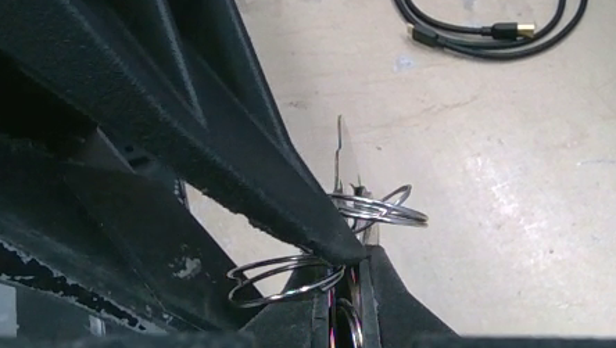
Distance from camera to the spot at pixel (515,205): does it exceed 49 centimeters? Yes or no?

no

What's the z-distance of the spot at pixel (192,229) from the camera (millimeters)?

I'd estimate 137 millimeters.

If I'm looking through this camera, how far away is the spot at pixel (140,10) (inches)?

It's 4.7 inches away.

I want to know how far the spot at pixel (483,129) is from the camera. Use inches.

It's 16.4 inches away.

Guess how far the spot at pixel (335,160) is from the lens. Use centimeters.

About 41.9 centimeters from the camera.

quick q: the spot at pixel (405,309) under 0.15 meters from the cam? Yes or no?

yes

